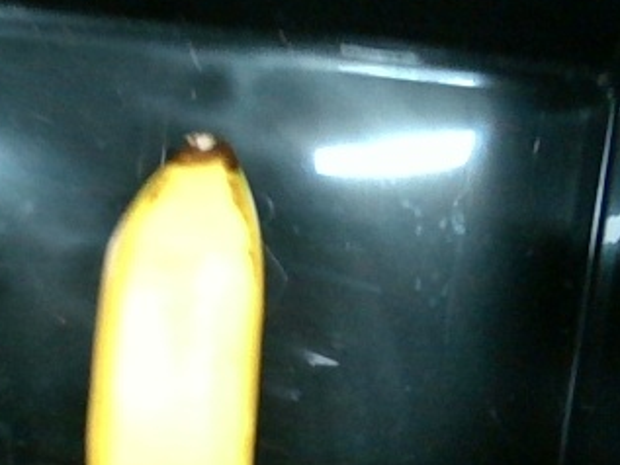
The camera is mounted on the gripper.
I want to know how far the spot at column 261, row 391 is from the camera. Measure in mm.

192

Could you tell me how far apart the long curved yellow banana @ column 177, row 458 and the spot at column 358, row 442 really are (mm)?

64

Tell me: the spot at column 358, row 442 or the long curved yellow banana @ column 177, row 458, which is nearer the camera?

long curved yellow banana @ column 177, row 458

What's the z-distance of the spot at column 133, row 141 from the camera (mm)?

185

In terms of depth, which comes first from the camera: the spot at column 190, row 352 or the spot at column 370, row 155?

spot at column 190, row 352

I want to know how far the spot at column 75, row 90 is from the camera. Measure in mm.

182

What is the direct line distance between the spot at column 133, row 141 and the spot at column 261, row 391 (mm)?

71

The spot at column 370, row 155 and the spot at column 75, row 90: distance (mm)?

75

